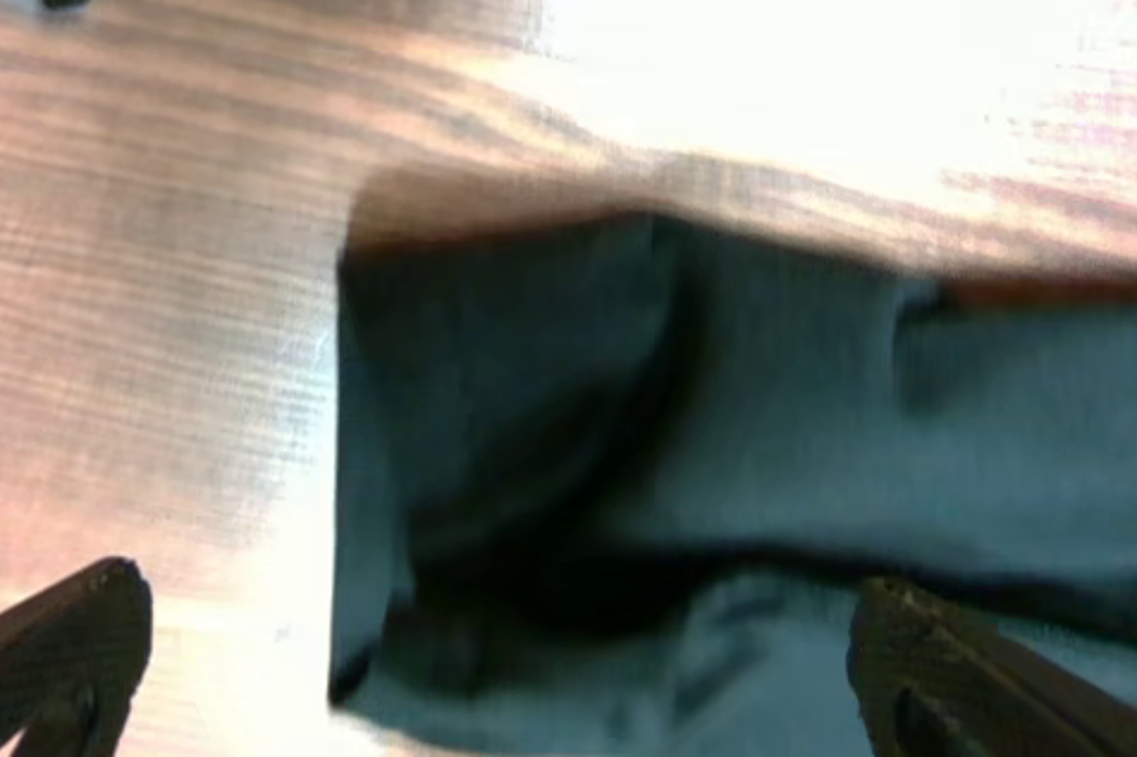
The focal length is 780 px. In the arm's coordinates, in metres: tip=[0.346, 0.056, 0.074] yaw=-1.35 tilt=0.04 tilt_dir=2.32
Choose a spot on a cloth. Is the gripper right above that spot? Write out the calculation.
Cloth: pixel (684, 421)
Going straight down, the gripper lands at: (513, 309)
Gap right in the picture ≈ 0.040 m
Gap up in the picture ≈ -0.026 m
Picture right, in the arm's axes = (cos(yaw), sin(yaw)) = (cos(-1.35), sin(-1.35)) = (0.219, -0.976)
Picture up, in the arm's axes = (-sin(yaw), cos(yaw)) = (0.976, 0.219)
Move = gap right × picture right + gap up × picture up = 0.040 × (0.219, -0.976) + (-0.026) × (0.976, 0.219) = (-0.017, -0.045) m
Goal = tip + move = (0.346, 0.056) + (-0.017, -0.045) = (0.329, 0.011) m
Length of the move = √((-0.017)² + (-0.045)²) = 0.048 m
Lined up (within 0.02 m)? 0.048 ≥ 0.02, so no
